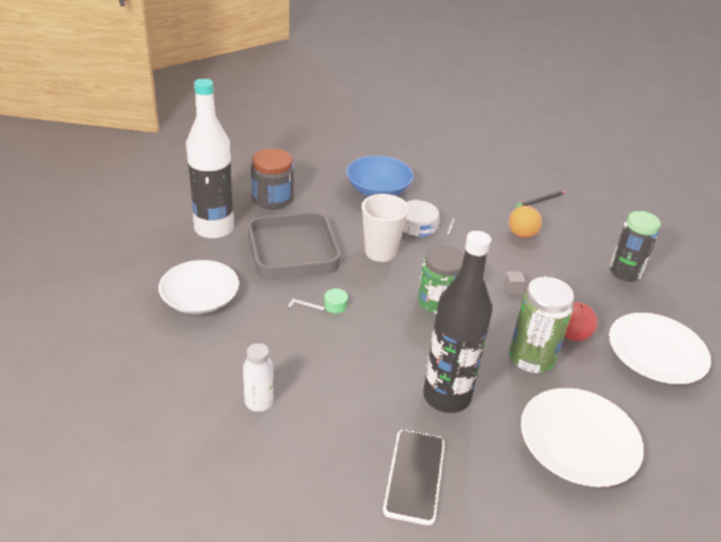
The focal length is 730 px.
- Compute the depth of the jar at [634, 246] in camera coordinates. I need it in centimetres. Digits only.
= 133
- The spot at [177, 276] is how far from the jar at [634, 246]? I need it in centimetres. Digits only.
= 82
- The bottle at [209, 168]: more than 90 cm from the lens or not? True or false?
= true
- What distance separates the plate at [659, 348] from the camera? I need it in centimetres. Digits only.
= 124
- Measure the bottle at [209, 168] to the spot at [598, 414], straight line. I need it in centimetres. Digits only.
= 77
